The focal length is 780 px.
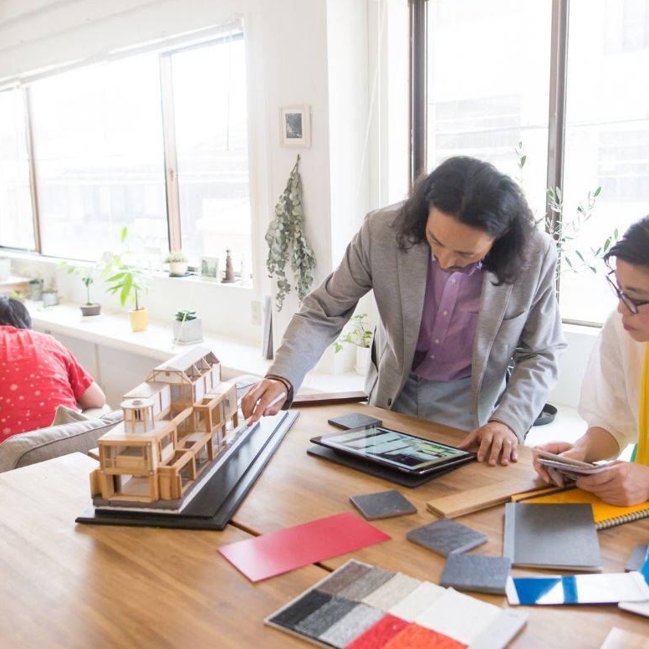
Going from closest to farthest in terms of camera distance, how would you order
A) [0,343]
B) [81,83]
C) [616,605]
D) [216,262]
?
[616,605]
[0,343]
[216,262]
[81,83]

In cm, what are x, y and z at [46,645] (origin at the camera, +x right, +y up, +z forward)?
(-38, -44, 106)

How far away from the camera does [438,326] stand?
206cm

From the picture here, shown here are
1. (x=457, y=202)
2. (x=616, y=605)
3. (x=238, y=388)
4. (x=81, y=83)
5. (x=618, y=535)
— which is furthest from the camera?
(x=81, y=83)

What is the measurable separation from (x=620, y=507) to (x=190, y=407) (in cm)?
85

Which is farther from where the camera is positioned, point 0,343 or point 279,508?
point 0,343

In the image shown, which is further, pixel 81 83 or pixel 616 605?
pixel 81 83

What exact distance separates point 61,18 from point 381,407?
4423mm

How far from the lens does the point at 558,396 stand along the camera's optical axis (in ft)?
11.2

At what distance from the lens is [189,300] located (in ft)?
16.0

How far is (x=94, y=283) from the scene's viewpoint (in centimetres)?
574

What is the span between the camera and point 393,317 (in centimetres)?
207

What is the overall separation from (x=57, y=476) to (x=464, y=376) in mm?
1060

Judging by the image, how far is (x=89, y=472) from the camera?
1.70 m

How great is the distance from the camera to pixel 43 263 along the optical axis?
6.23m

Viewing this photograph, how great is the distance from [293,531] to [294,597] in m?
0.21

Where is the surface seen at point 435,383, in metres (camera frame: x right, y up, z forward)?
(0.30, -0.16, 2.11)

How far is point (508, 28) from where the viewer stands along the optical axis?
11.2ft

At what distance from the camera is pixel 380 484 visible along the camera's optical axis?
61.9 inches

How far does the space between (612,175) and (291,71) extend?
5.07 ft

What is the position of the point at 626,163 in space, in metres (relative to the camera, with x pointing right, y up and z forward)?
(1.24, 0.66, 3.20)

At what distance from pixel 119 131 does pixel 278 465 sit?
4198mm

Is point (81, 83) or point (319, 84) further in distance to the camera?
point (81, 83)
